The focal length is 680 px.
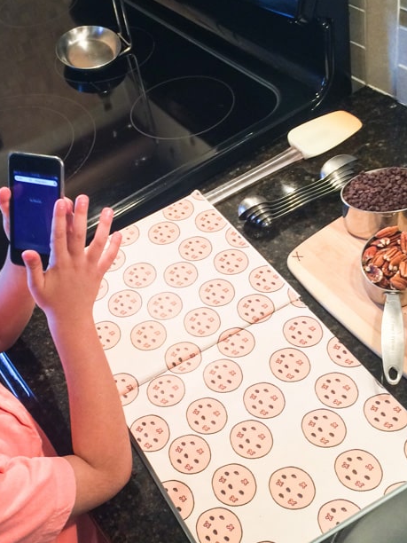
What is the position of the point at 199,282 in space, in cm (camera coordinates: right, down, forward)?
(-1, 1, 84)

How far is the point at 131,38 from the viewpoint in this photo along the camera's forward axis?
1.27m

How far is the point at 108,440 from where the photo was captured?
26.0 inches

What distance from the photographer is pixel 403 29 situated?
93 centimetres

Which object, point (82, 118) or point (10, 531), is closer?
point (10, 531)

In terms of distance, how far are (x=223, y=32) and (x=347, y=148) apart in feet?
1.16

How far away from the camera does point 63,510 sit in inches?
25.2

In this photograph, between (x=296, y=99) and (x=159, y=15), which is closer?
(x=296, y=99)

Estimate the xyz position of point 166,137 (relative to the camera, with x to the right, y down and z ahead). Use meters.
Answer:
(-0.06, -0.21, 1.05)

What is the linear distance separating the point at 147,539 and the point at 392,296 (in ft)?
1.15

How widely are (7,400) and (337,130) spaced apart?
1.87ft

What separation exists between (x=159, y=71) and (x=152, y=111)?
11 cm

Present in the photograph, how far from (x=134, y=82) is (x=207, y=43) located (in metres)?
0.15

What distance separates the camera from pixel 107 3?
4.56ft

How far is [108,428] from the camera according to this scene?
2.18ft

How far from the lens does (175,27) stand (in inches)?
49.7

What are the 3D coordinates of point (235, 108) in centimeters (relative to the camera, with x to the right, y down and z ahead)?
(5, -25, 107)

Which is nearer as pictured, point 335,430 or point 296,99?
point 335,430

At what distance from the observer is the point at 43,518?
0.64 meters

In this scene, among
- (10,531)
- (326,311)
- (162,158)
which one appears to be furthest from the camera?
(162,158)

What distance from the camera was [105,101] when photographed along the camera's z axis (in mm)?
1154

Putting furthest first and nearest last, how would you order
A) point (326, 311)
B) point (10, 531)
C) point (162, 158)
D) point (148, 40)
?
point (148, 40)
point (162, 158)
point (326, 311)
point (10, 531)

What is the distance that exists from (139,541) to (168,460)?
0.08 meters
